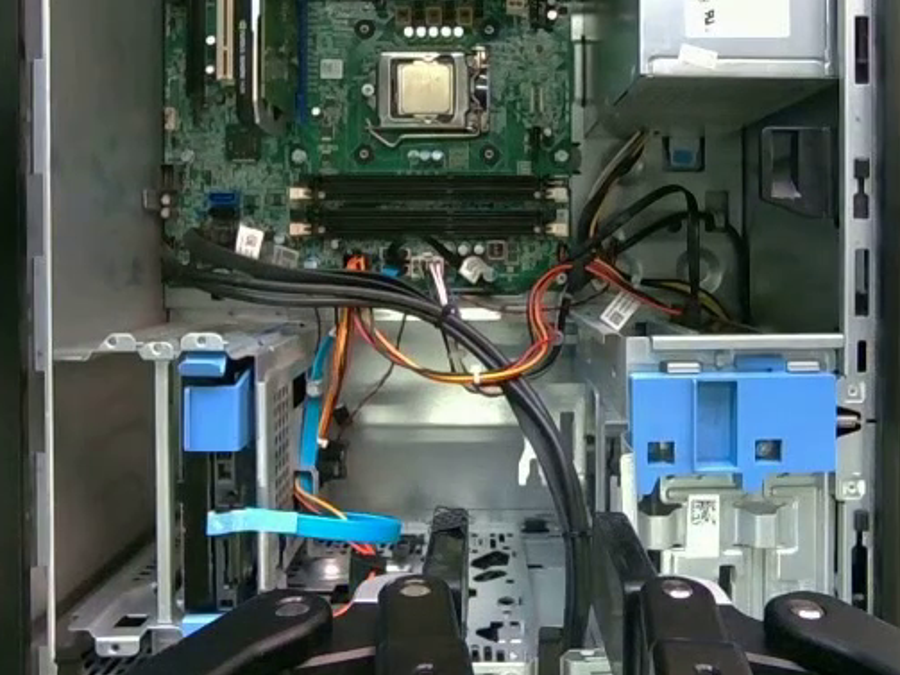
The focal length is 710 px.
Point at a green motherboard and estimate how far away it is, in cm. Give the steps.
Pixel: (369, 52)
Edge pixels: (167, 73), (571, 73)
Size in the image = 571 - 167 = 404 px
True size ≈ 24.2 cm
Distance from the camera = focal length · true size / size in the image = 710 · 24.2 / 404 = 42.5 cm
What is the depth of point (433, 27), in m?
0.42
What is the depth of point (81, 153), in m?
0.34
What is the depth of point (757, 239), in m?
0.41
